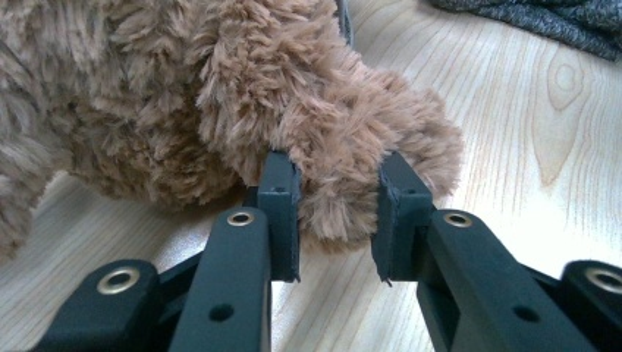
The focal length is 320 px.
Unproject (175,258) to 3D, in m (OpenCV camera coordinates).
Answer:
(-0.058, 0.035, 0.135)

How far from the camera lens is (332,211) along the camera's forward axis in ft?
0.296

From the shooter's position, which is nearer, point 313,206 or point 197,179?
point 313,206

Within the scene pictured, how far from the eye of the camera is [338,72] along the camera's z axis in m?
0.100

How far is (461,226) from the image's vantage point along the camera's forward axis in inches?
2.85

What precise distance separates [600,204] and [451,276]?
0.500ft

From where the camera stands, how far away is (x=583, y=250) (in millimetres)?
147

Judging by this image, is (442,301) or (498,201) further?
(498,201)

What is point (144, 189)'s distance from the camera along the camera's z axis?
12.1cm

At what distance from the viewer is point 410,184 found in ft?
0.271

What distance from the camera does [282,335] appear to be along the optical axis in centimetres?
12.4

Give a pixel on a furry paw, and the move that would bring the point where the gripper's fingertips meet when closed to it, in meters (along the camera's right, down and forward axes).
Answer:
(345,169), offset (0.000, -0.004, -0.021)

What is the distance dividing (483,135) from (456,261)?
13.8cm

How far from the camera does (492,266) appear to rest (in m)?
0.060

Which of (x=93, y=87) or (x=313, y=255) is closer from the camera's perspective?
(x=93, y=87)

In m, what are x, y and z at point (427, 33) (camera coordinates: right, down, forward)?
(0.079, -0.097, 0.214)

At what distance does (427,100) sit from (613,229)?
0.128 metres

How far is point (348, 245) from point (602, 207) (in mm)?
150
